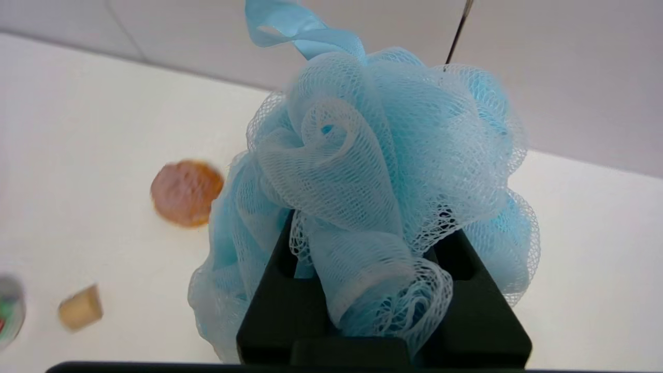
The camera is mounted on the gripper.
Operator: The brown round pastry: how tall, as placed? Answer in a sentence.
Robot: Its top is 57 millimeters up.
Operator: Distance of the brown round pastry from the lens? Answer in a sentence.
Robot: It's about 348 millimeters away.
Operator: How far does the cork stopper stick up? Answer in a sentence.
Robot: Its top is 20 millimeters up.
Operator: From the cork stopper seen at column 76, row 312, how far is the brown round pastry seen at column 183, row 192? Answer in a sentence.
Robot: The distance is about 160 millimeters.
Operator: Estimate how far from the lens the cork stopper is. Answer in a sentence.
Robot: I'd say 337 millimeters.
